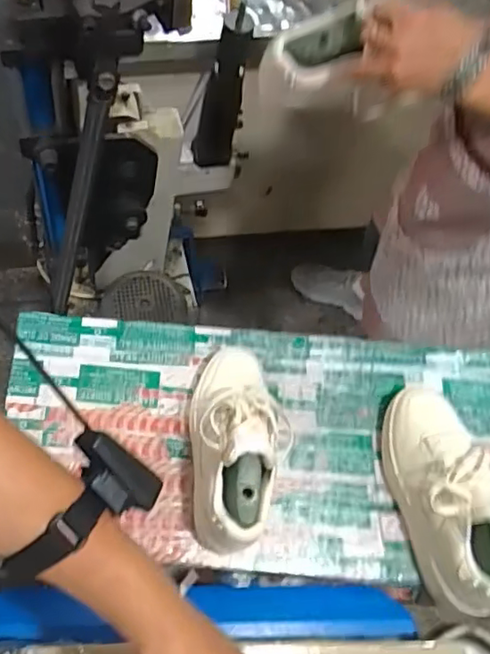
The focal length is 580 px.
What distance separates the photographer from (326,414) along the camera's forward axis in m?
0.794

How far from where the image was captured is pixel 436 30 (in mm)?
660

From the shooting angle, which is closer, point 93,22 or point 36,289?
point 93,22

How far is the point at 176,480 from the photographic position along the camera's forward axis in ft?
2.342

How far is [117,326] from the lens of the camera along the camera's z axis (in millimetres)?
779

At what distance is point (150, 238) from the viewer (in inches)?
43.88

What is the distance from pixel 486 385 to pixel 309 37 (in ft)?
1.637

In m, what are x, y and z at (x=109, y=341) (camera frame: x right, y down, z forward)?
(-0.193, 0.021, 0.772)

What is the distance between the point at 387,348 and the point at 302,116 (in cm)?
59.7

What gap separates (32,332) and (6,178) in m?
0.783

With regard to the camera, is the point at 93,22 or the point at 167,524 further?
the point at 167,524

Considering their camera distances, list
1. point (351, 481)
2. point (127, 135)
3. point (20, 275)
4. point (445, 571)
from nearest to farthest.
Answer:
point (445, 571) < point (351, 481) < point (127, 135) < point (20, 275)

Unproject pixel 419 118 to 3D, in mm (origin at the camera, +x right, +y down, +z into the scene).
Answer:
(318, -404, 1266)

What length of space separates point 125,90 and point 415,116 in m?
0.635

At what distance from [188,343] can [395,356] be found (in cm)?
28.2

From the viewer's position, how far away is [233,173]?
101.0 centimetres

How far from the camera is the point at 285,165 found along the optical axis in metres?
1.398

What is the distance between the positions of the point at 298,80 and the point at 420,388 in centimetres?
41.4

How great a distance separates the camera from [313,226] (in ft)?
5.399

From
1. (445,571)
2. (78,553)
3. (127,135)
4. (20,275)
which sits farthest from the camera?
(20,275)

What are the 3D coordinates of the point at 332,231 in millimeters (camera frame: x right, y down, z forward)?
(209, -252, 1658)

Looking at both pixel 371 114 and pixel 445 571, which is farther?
pixel 371 114

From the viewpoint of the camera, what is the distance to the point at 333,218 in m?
1.594
